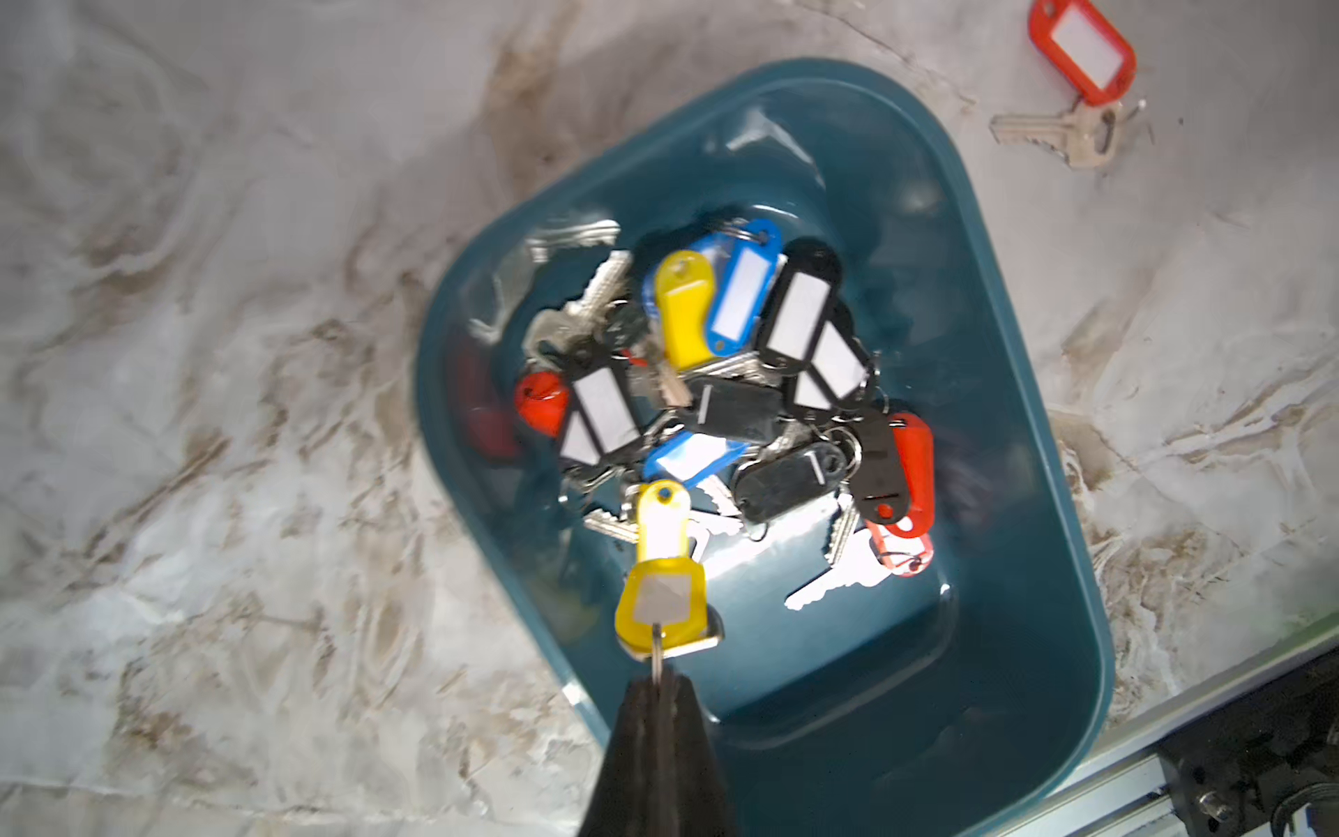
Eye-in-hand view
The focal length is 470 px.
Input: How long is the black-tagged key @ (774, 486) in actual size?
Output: 0.049 meters.
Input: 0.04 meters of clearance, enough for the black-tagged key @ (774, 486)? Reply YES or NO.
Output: YES.
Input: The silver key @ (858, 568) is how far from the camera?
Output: 0.215 meters.
